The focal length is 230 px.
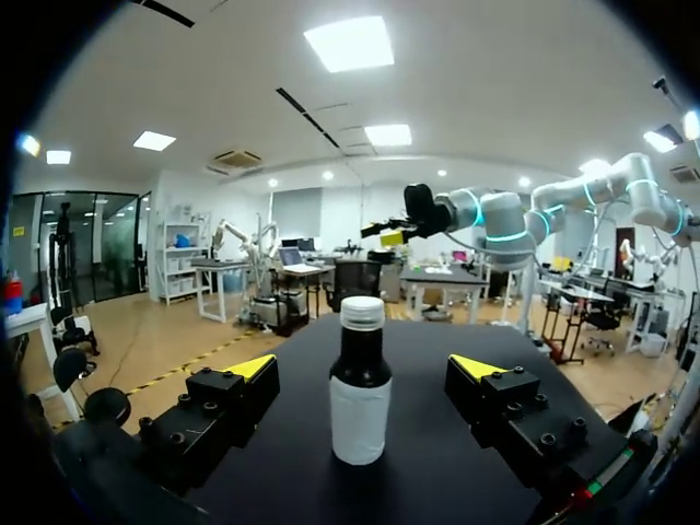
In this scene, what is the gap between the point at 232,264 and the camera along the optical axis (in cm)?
257.3

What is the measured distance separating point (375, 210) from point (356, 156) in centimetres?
120.8

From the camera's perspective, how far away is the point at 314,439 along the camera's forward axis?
0.24 meters

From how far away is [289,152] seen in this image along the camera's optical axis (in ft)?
9.28

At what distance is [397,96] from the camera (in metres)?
1.61

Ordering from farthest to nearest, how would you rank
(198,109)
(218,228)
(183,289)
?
(183,289) → (218,228) → (198,109)

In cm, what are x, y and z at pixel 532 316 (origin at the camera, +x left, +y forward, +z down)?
(-285.6, 296.1, 76.3)

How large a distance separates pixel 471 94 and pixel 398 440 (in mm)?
2265

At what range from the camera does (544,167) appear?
230.7cm

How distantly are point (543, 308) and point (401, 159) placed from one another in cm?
361.8

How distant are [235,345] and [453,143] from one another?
3310 millimetres

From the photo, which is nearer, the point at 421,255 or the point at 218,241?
the point at 218,241

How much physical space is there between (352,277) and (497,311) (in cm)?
277.7

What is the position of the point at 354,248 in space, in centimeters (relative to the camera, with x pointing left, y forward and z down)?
(4.3, 368.0, -33.7)

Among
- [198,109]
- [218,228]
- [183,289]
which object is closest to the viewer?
[198,109]

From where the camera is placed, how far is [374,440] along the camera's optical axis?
198mm

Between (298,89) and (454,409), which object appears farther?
(298,89)

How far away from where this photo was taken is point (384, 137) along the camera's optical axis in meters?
2.33

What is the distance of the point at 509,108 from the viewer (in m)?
1.41

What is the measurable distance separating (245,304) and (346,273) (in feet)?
4.99

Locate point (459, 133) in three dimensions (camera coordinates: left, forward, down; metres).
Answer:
(-1.149, 2.099, -1.531)

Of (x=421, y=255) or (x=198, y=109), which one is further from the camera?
(x=421, y=255)

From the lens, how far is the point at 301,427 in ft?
0.86
